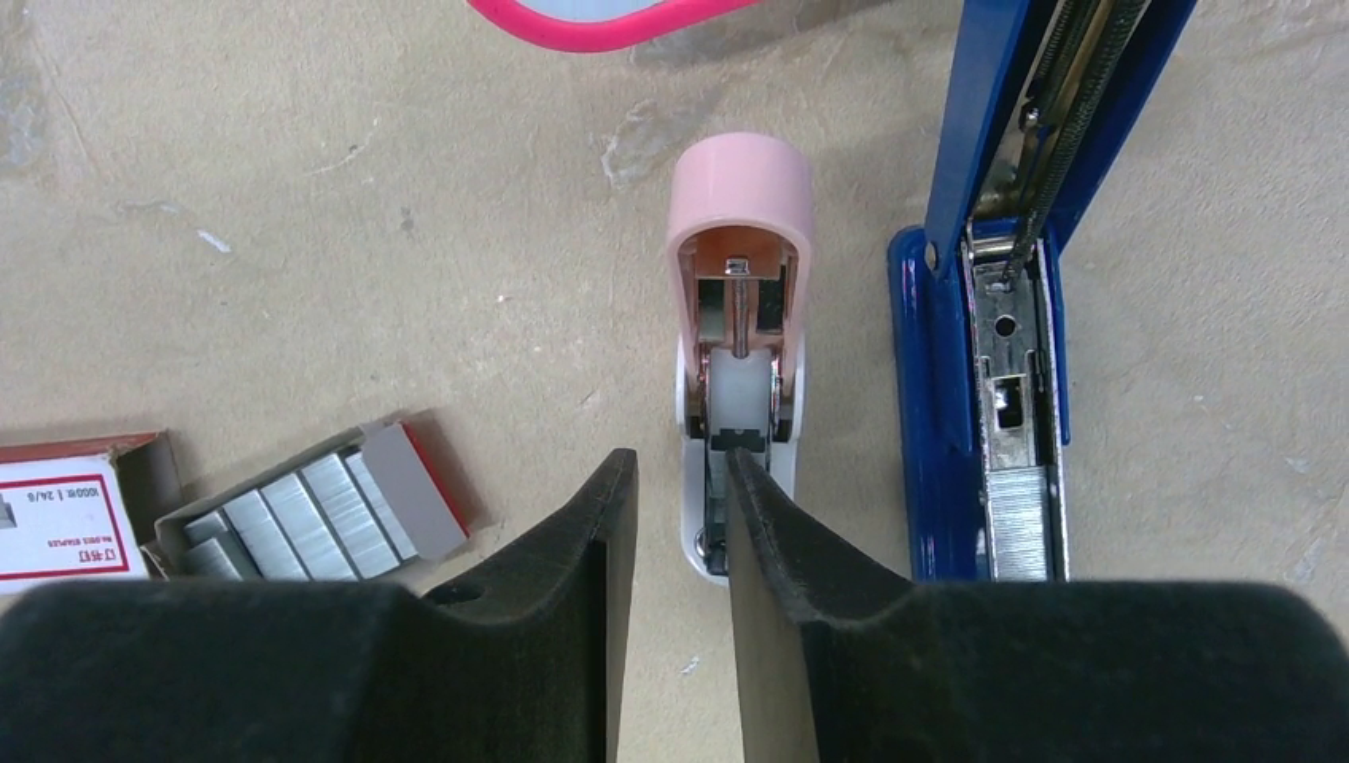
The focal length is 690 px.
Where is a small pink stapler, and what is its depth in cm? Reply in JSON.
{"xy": [742, 202], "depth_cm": 9.5}
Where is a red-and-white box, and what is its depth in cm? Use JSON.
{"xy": [86, 488], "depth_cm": 17.6}
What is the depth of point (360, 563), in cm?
17.8
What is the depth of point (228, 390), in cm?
18.4
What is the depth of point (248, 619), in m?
0.033
